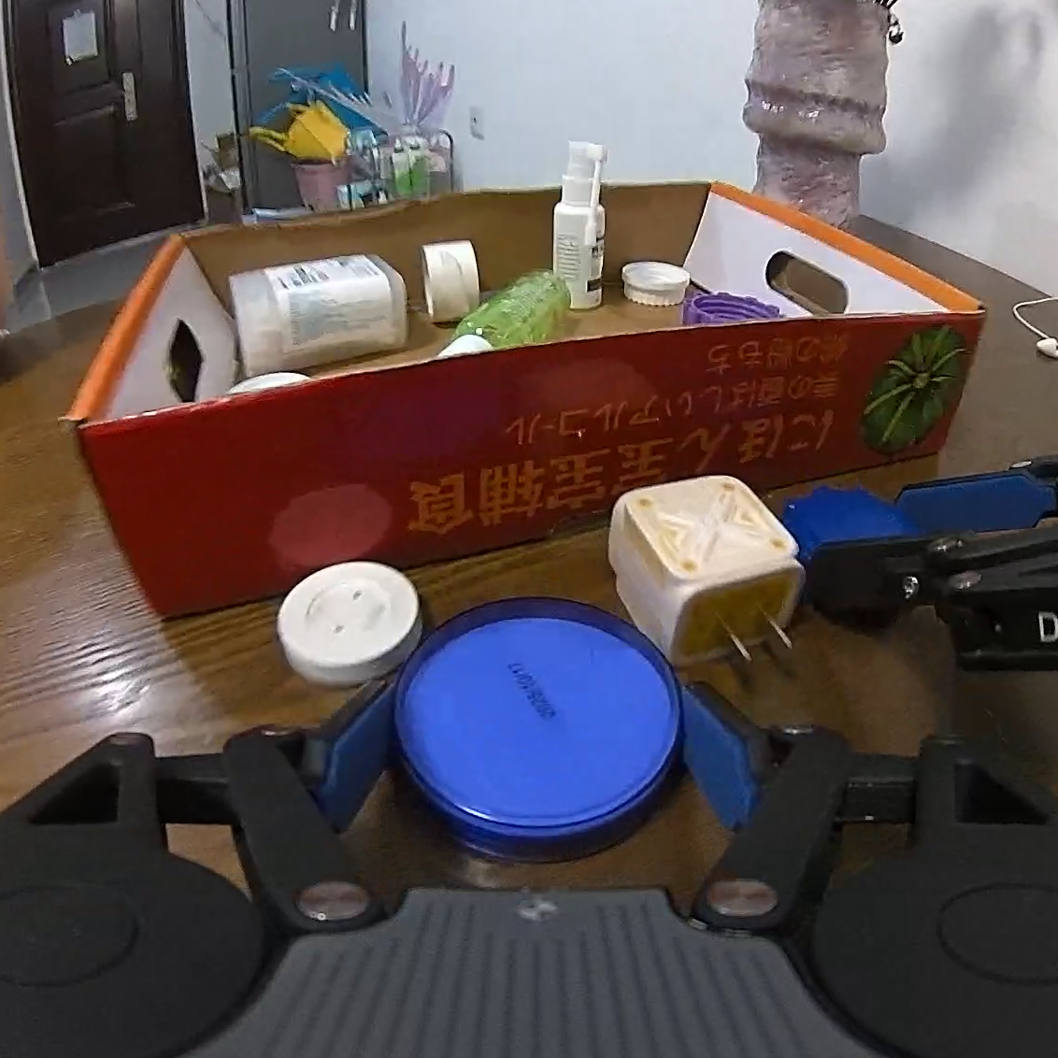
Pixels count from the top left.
Between the claim that the white plug adapter is further left than the small white lid seen at (x=349, y=621) and the claim that the small white lid seen at (x=349, y=621) is further left than the white plug adapter, which is mistaken, the second claim or the first claim?
[a] the first claim
[b] the second claim
[a] the first claim
With pixel x growing to the right, is the x of the small white lid seen at (x=349, y=621) minus the x of the white plug adapter negative or positive?
[a] negative
[b] positive
[a] negative
